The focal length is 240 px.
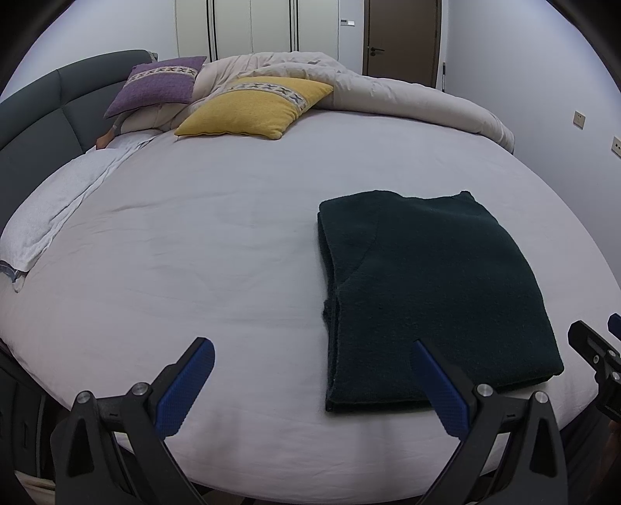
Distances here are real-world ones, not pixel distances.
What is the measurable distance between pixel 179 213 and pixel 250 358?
0.914ft

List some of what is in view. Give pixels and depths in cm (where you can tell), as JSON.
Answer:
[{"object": "bunched beige duvet", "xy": [388, 97], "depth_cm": 66.5}, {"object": "grey headboard", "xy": [31, 113]}, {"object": "yellow pillow", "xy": [252, 107], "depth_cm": 55.1}, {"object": "white bed sheet", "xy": [202, 241], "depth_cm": 28.7}, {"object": "purple pillow", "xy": [159, 84]}, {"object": "dark green knitted garment", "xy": [427, 280], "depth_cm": 20.0}]

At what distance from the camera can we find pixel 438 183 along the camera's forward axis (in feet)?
1.257

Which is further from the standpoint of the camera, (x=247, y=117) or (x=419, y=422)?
(x=247, y=117)

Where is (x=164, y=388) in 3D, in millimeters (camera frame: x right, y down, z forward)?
(-54, 44, 68)

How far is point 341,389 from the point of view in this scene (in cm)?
14.3

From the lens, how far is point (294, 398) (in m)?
0.163

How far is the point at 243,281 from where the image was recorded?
0.243 metres

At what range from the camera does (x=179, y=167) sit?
1.550 ft

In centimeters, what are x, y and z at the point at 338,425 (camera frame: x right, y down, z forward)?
(2.1, 11.5, 14.7)

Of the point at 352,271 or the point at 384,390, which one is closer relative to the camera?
the point at 384,390

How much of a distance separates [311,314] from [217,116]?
26.79 inches

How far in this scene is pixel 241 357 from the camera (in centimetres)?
18.6

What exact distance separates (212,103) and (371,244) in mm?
734

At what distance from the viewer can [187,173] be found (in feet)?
1.448

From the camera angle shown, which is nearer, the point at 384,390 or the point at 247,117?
the point at 384,390

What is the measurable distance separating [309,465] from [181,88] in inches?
45.33

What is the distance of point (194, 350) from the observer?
0.098 m
